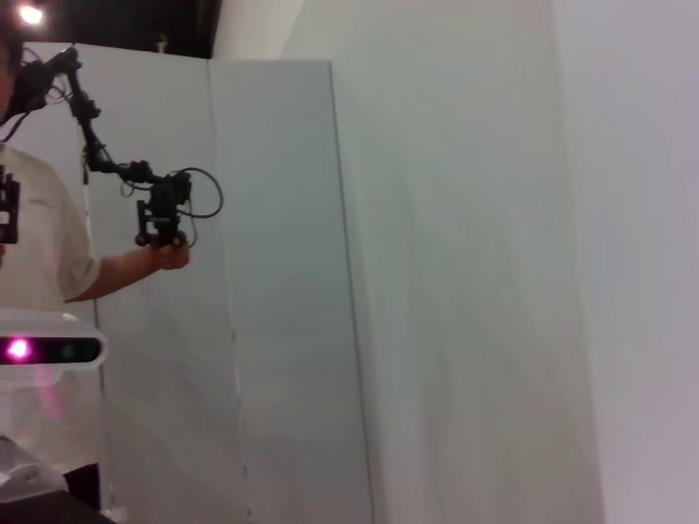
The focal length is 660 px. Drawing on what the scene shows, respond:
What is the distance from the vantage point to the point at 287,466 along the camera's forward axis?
6.268 feet

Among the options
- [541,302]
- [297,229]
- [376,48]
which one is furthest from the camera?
[297,229]

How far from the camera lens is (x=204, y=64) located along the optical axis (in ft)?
6.333

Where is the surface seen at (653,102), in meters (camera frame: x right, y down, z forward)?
(0.272, -0.148, 0.611)

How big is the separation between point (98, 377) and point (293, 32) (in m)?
1.455

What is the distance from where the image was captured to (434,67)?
4.350ft

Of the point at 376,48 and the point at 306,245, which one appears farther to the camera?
the point at 306,245

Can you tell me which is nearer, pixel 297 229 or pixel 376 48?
pixel 376 48

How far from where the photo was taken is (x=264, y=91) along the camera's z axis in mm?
1971

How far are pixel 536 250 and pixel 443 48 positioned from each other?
1.574 ft

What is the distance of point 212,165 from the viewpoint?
190.5 centimetres

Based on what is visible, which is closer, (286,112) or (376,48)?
(376,48)

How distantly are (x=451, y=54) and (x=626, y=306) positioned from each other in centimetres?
73.8

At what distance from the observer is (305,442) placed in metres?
1.931

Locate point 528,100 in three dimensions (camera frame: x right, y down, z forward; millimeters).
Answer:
(262, -249, 1017)

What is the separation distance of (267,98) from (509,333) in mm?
1165

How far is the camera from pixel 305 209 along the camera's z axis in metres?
1.980

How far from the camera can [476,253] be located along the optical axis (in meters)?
1.218

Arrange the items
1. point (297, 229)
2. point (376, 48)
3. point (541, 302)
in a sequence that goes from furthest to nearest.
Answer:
point (297, 229), point (376, 48), point (541, 302)

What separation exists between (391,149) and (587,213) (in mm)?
920

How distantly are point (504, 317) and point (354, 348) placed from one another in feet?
2.982

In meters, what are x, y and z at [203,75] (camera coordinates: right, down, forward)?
(-0.442, -0.544, 1.923)

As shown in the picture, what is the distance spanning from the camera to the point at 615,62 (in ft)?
2.159
